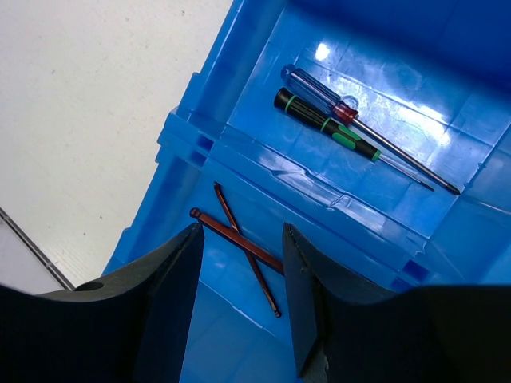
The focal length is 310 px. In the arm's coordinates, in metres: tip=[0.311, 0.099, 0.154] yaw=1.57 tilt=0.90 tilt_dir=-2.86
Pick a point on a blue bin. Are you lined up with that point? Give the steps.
Blue bin: at (423, 67)
Spot straight below the gripper: (300, 210)
Gap right in the picture ≈ 0.096 m
Gap up in the picture ≈ 0.114 m
Picture right, in the arm's axes = (cos(yaw), sin(yaw)) = (cos(1.57), sin(1.57)) = (0.001, 1.000)
Picture up, in the arm's axes = (-sin(yaw), cos(yaw)) = (-1.000, 0.001)
Move = gap right × picture right + gap up × picture up = 0.096 × (0.001, 1.000) + 0.114 × (-1.000, 0.001) = (-0.114, 0.096) m
Goal = tip + move = (0.311, 0.099) + (-0.114, 0.096) = (0.197, 0.195) m
Length of the move = √((-0.114)² + 0.096²) = 0.149 m
Lined up (within 0.02 m)? 0.149 ≥ 0.02, so no
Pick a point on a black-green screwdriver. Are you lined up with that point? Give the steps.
Black-green screwdriver: at (286, 101)
Spot straight below the gripper: (300, 210)
Gap right in the picture ≈ -0.010 m
Gap up in the picture ≈ 0.093 m
Picture right, in the arm's axes = (cos(yaw), sin(yaw)) = (cos(1.57), sin(1.57)) = (0.001, 1.000)
Picture up, in the arm's axes = (-sin(yaw), cos(yaw)) = (-1.000, 0.001)
Move = gap right × picture right + gap up × picture up = -0.010 × (0.001, 1.000) + 0.093 × (-1.000, 0.001) = (-0.093, -0.010) m
Goal = tip + move = (0.311, 0.099) + (-0.093, -0.010) = (0.218, 0.089) m
Length of the move = √((-0.093)² + (-0.010)²) = 0.094 m
Lined up (within 0.02 m)? 0.094 ≥ 0.02, so no
